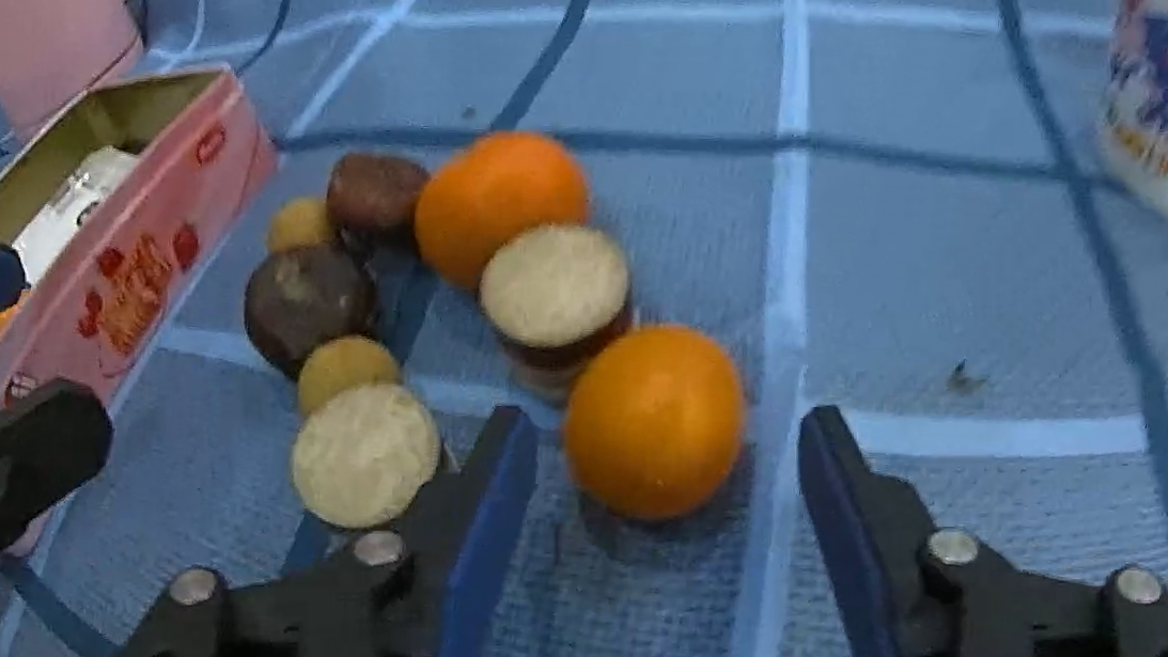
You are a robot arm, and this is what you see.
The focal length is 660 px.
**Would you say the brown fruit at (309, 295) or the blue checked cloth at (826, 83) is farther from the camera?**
The blue checked cloth

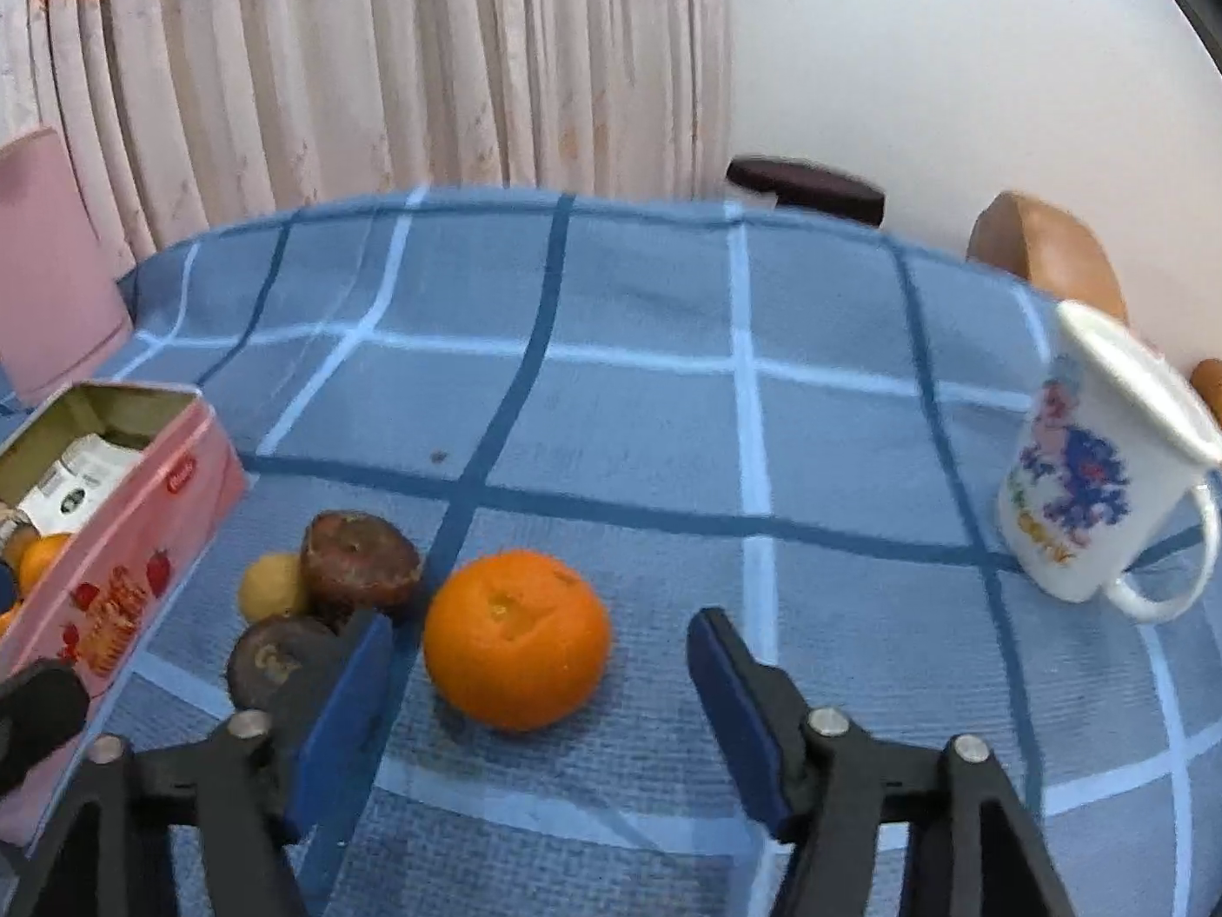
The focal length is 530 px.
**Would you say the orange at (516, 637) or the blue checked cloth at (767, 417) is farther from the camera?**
The blue checked cloth

